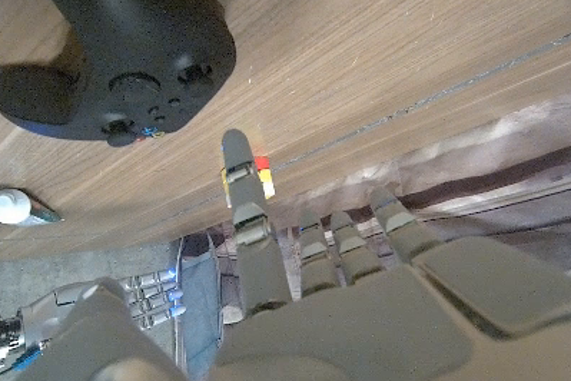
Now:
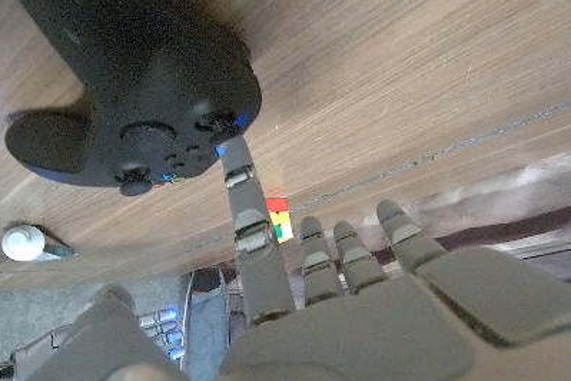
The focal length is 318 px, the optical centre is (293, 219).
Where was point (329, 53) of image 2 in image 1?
[293, 2]
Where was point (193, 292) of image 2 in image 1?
[184, 257]
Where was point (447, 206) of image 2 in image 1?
[425, 162]
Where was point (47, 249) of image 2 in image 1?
[34, 213]
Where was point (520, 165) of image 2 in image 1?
[493, 118]
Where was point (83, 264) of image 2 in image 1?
[71, 231]
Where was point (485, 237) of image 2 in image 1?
[460, 189]
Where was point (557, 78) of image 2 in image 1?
[518, 25]
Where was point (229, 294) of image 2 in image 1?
[219, 257]
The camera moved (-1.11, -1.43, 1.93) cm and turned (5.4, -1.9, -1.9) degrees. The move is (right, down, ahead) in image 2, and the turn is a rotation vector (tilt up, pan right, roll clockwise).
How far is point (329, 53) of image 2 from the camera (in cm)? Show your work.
Match in image 1: (293, 2)
Lens distortion: small, but non-square pixels can throw off triangulation
Depth by eye ≈ 19.4 cm
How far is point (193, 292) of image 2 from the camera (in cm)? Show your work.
Match in image 1: (184, 257)
Lens distortion: small
Corrected for the turn = (184, 257) rotated by (-5.4, 1.9, 1.9) degrees = (192, 284)
Parallax in y = 284 − 292 = -8 px, too small to triangulate
Depth by eye ≈ 106.4 cm
